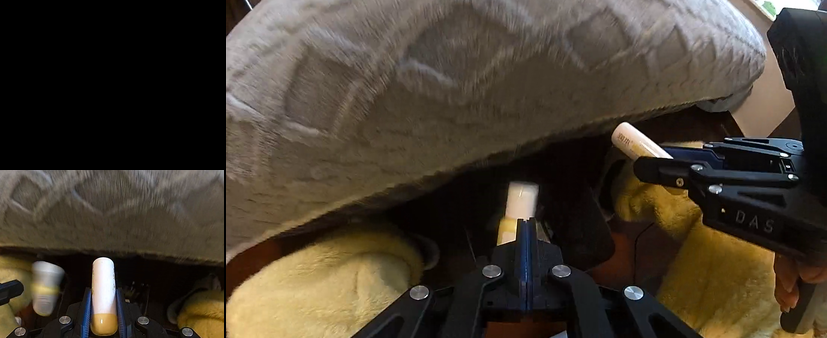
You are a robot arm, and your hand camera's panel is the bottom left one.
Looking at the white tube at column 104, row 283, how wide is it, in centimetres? About 1.8cm across.
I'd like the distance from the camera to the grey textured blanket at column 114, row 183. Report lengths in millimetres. That's 116mm.
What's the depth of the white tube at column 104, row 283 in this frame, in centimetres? Around 11.3cm.
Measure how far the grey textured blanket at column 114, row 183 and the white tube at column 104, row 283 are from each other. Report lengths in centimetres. Around 8.5cm, point to point.
